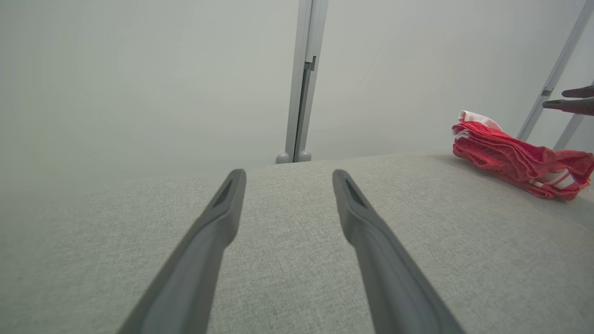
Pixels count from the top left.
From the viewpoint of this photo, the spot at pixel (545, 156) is 304 millimeters away.
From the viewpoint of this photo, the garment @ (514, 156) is 330 millimeters away.
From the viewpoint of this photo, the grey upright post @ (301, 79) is 577 millimeters away.
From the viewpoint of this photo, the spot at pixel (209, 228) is 71 millimeters away.
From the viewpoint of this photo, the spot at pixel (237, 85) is 529 millimeters away.
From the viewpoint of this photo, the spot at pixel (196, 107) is 522 millimeters away.
